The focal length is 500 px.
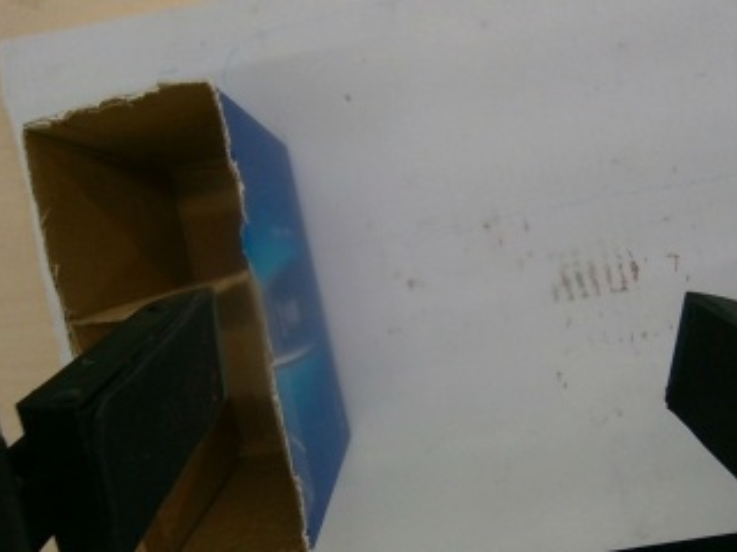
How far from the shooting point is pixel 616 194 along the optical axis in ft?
1.280

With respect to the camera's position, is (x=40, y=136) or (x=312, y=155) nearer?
(x=40, y=136)

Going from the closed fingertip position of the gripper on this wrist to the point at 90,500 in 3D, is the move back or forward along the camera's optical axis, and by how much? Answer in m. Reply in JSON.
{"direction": "back", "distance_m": 0.049}

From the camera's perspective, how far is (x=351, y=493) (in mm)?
429

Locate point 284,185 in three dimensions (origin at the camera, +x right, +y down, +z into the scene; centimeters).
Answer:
(-6.0, -6.5, 36.0)

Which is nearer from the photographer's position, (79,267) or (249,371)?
(79,267)

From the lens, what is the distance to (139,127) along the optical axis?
28.7 centimetres

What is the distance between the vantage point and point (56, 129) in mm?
258

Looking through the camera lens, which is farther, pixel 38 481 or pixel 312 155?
pixel 312 155

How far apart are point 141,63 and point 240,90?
0.083 metres

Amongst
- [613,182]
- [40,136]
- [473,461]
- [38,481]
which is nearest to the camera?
[38,481]

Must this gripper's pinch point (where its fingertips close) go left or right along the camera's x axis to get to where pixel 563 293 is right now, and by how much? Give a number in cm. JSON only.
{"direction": "right", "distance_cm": 14.3}

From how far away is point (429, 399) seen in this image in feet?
1.365

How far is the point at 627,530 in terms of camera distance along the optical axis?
41.7 centimetres

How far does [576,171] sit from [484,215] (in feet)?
0.266

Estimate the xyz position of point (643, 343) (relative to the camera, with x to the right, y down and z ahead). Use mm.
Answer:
(228, 56, 400)

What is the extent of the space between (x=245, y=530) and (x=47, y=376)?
10.26 inches

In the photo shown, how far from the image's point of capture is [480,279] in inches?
15.90

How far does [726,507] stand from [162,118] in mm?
525

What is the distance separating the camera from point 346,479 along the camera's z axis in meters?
0.428

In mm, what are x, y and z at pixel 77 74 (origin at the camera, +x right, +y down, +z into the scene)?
(-235, -163, 411)

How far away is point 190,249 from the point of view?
1.346ft

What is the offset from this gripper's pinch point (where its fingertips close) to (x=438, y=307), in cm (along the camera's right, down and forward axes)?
(4.2, 1.9, 29.6)

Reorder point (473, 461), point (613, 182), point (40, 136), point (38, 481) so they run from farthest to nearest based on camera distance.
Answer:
point (473, 461) > point (613, 182) > point (40, 136) > point (38, 481)

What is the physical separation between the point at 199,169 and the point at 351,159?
0.121 meters

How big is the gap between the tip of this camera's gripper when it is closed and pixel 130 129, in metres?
0.246

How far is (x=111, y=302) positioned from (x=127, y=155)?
101 mm
